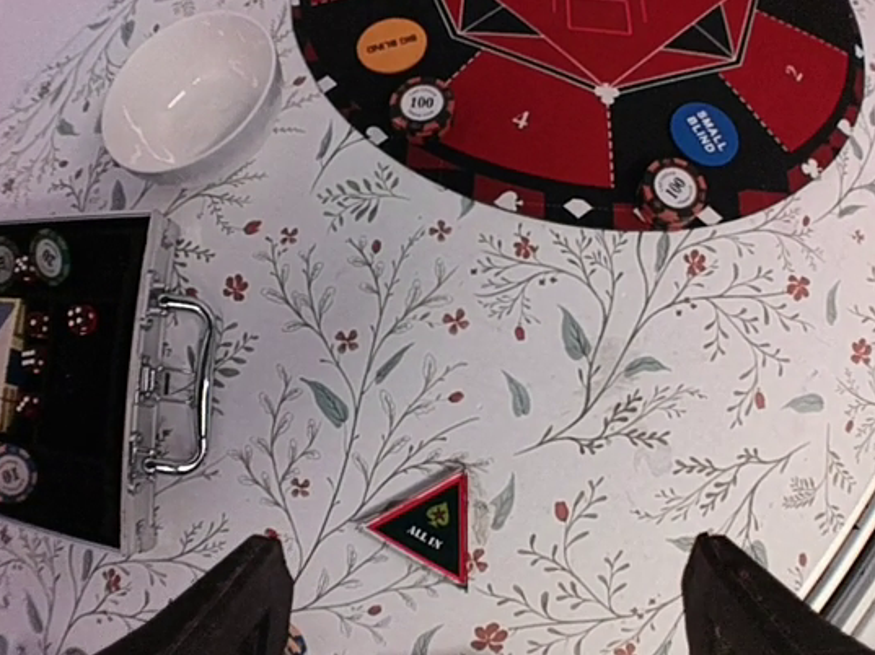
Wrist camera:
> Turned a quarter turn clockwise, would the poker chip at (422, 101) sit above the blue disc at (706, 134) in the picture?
yes
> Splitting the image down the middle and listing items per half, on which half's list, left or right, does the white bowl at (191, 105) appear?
left
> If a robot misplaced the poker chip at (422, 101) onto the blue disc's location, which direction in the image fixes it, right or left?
left
